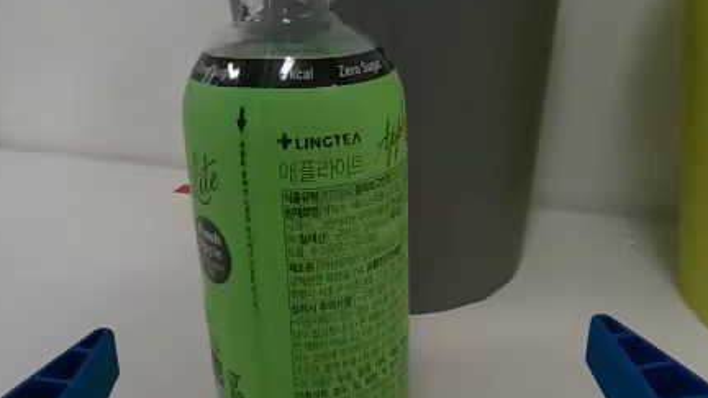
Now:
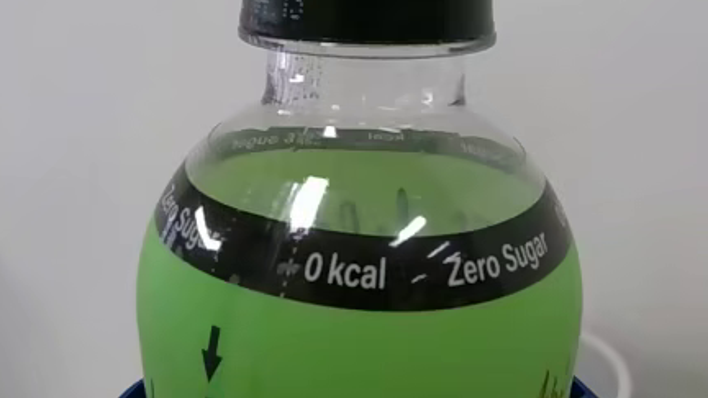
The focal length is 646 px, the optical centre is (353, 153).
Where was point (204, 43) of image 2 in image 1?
out of view
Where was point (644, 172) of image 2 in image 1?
out of view
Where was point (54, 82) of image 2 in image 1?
out of view
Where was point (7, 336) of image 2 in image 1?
out of view
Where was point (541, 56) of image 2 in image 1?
out of view
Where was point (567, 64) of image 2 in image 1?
out of view
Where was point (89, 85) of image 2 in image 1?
out of view
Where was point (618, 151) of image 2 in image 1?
out of view
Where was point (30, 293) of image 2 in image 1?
out of view
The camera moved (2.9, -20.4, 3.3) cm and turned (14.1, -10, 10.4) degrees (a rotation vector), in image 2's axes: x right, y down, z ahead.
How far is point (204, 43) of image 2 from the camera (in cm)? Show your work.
Match in image 1: out of view, so can't triangulate
Estimated depth ≈ 46.1 cm
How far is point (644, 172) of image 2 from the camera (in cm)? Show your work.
Match in image 1: out of view, so can't triangulate
Estimated depth ≈ 36.0 cm
